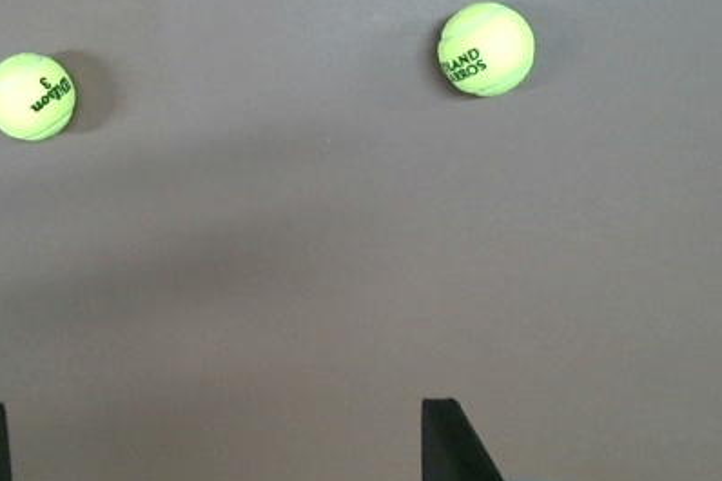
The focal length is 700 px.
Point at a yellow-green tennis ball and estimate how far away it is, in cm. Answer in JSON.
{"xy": [485, 44], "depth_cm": 49.3}
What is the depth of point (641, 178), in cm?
55.7
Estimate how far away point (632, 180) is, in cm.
55.7
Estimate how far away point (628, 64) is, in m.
0.544
